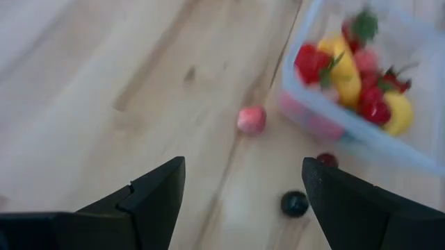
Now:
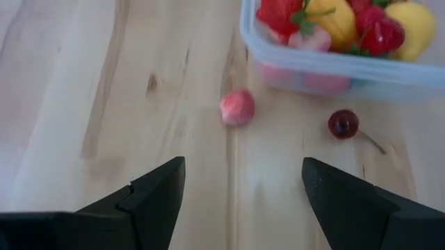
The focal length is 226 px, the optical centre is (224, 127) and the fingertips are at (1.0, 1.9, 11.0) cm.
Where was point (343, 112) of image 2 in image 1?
[330, 155]
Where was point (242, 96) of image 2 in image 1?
[260, 112]
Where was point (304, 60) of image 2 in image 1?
[316, 103]
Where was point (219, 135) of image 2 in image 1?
[229, 137]
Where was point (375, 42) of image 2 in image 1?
[370, 112]
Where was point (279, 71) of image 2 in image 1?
[296, 104]
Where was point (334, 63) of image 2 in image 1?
[338, 114]
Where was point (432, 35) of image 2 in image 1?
[409, 124]
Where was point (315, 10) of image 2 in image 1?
[335, 73]
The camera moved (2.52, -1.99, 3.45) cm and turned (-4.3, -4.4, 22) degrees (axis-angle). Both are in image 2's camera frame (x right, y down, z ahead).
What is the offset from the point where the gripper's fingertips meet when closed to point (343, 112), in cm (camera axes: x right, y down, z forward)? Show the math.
Same point in image 1: (330, 155)
Lens distortion: small
Without the rotation = (330, 155) rotated by (4.3, 4.4, -22) degrees = (351, 92)
Shift in y = 92 - 112 = -20 px
Pixels from centre = 92 - 127 = -35 px
Depth = (focal length × move down - pixels from centre × move ahead) / shift = (226 × (-1.99) - (-35) × 3.45) / (-20) = (-449.74 - (-120.75)) / (-20) = -328.99 / (-20) = 16.4 cm
Right of the camera = (x - centre x) × depth / focal length = (343 - 224) × 16.4 / 226 = 8.6 cm
Down from the camera = (y - centre y) × depth / focal length = (112 - 127) × 16.4 / 226 = -1.1 cm
From the fingertips = (right, down, depth) - fingertips = (8.6, -1.1, 16.4) - (1.0, 1.9, 11.0) = (7.6, -3.0, 5.4) cm
Would the fingertips close on that exact spot? no
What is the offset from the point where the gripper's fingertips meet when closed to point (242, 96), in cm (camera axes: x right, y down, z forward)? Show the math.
Same point in image 1: (260, 112)
Lens distortion: small
Without the rotation = (260, 112) rotated by (4.3, 4.4, -22) degrees = (266, 79)
Shift in x = 266 - 242 = 24 px
Pixels from centre = 266 - 224 = 42 px
Depth = (focal length × move right - pixels from centre × move ahead) / shift = (226 × 2.52 - 42 × 3.45) / 24 = (569.52 - 144.9) / 24 = 424.62 / 24 = 17.7 cm
Right of the camera = (x - centre x) × depth / focal length = (242 - 224) × 17.7 / 226 = 1.4 cm
Down from the camera = (y - centre y) × depth / focal length = (96 - 127) × 17.7 / 226 = -2.4 cm
From the fingertips = (right, down, depth) - fingertips = (1.4, -2.4, 17.7) - (1.0, 1.9, 11.0) = (0.4, -4.3, 6.7) cm
Would the fingertips close on that exact spot? no
